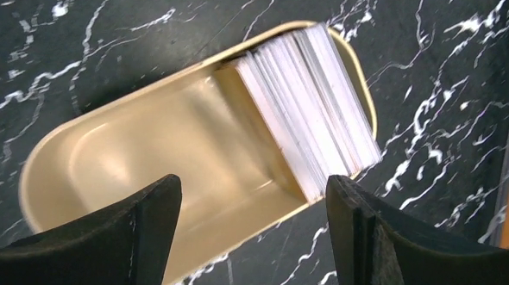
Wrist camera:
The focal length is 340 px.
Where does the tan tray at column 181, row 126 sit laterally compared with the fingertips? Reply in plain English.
To line the gripper up with the tan tray at column 181, row 126, it needs to move 4.6 centimeters left.
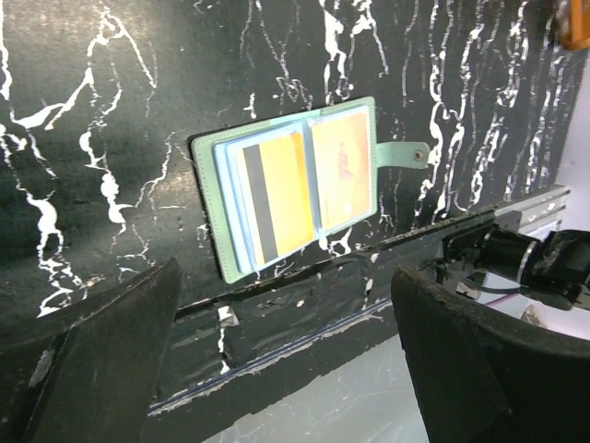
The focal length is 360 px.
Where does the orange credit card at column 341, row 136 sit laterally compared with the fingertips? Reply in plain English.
To line the gripper up with the orange credit card at column 341, row 136, it needs to move 4.1 centimeters right.
